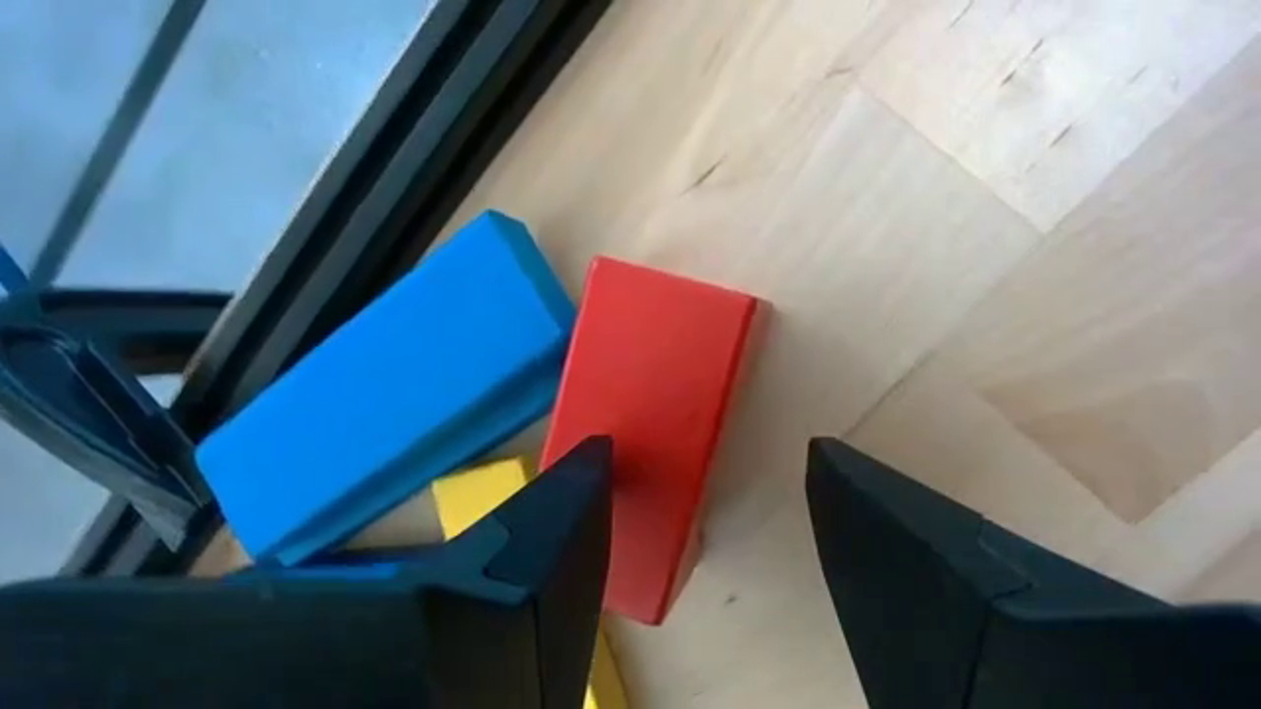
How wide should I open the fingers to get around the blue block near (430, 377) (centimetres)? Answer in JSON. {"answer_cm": 3.7}
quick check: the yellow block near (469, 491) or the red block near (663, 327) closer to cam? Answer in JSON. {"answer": "red block"}
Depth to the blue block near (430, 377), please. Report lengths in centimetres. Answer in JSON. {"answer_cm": 12.2}
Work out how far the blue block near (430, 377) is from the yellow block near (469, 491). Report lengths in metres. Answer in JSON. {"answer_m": 0.030}
